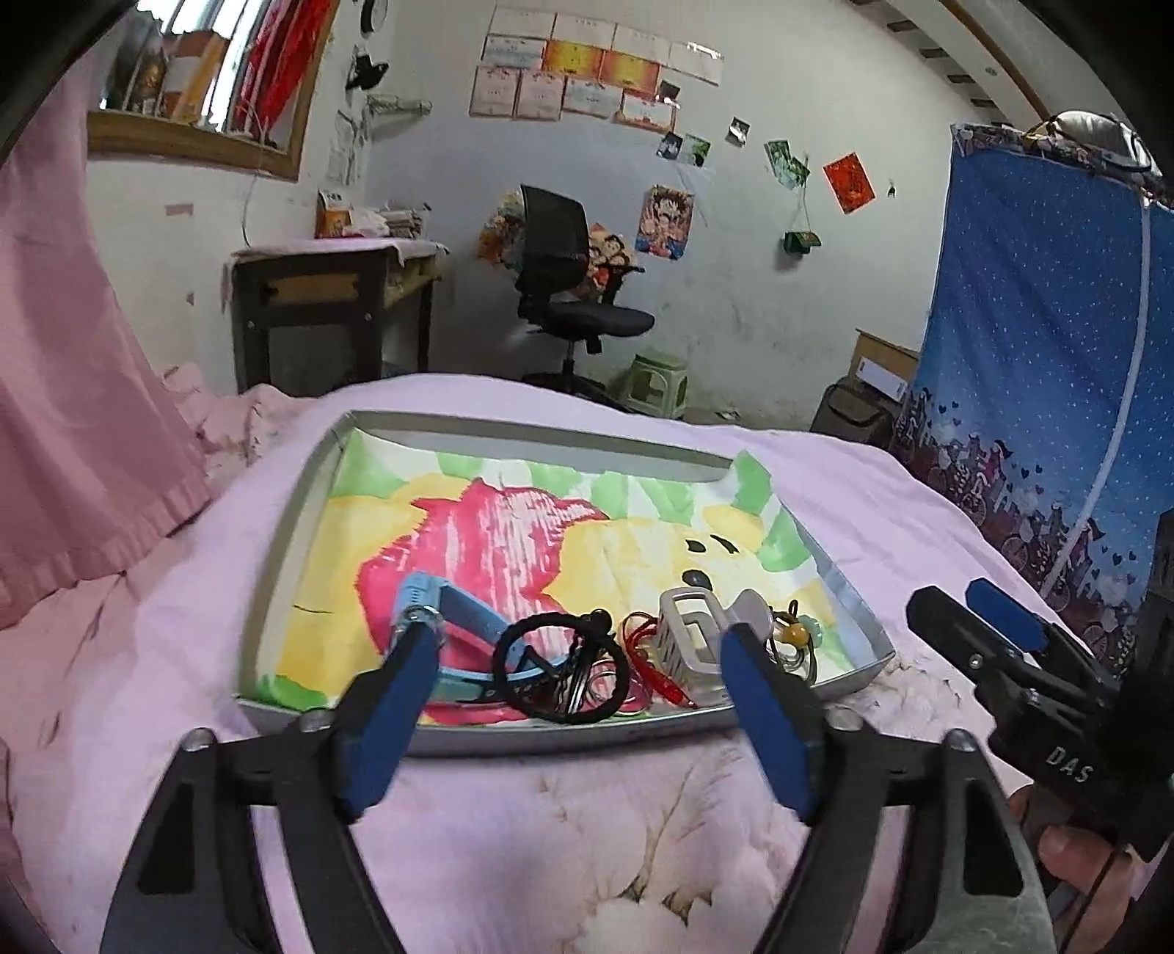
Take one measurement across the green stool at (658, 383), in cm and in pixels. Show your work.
Real span ≈ 28.9 cm
Endpoints: (627, 376), (686, 391)
Span in the image = √((686 - 627)² + (391 - 376)²) = 61 px
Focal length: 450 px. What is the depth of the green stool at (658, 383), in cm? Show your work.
Distance from the camera = focal length × real span / span in the image = 450 × 28.9 / 61 = 213.2 cm
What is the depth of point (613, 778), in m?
0.159
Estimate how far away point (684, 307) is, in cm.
209.1
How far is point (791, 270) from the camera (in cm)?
203.5
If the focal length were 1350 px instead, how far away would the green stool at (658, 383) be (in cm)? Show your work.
Distance from the camera = focal length × real span / span in the image = 1350 × 28.9 / 61 = 639.6 cm
